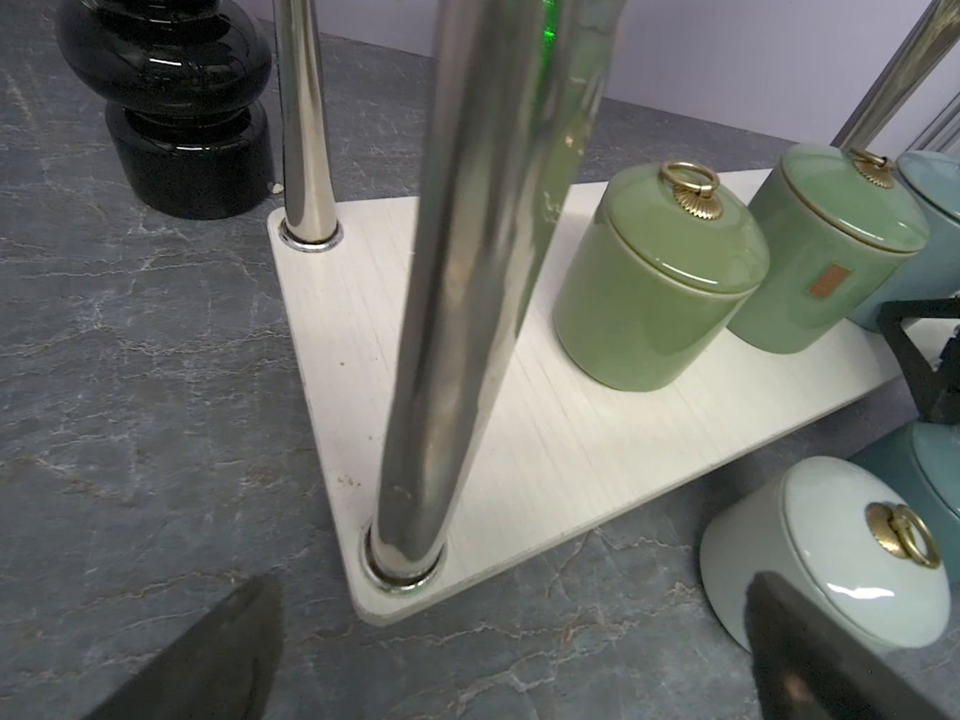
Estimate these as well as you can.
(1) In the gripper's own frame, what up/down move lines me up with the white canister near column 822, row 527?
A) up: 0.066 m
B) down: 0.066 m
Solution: B
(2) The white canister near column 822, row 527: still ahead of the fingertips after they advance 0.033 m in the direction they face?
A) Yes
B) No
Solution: A
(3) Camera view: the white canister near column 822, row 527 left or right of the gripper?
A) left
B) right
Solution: B
